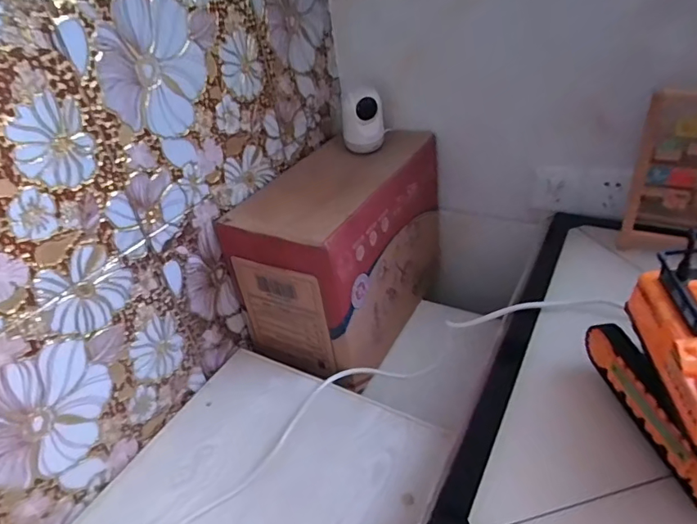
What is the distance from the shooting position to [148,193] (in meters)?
0.59

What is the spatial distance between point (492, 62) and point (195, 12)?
53.6 cm

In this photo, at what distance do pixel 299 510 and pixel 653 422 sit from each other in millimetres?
386

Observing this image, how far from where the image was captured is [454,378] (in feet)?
2.53

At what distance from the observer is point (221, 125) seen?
0.67 m

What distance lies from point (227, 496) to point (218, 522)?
0.098 feet

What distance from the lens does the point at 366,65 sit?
42.24 inches

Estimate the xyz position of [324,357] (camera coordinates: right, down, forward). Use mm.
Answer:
(-38, 149, 743)

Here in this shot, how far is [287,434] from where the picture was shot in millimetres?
634

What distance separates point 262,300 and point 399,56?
24.33 inches

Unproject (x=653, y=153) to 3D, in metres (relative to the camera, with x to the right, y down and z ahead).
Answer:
(0.408, -0.145, 0.638)

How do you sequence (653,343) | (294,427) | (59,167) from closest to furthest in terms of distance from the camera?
(653,343) < (59,167) < (294,427)

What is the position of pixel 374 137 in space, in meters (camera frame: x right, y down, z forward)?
(0.045, -0.214, 0.823)

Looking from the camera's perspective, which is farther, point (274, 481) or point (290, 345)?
point (290, 345)

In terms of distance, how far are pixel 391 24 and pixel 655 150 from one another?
23.32 inches

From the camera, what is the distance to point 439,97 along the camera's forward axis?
100.4cm

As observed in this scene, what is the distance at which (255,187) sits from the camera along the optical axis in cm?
75.5

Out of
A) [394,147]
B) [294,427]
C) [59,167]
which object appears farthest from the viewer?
[394,147]

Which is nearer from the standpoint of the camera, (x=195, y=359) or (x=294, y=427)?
(x=294, y=427)

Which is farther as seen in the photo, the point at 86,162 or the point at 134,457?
the point at 134,457

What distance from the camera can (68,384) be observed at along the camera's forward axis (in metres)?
0.55

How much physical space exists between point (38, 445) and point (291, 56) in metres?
0.64

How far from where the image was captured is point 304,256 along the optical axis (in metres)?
0.63
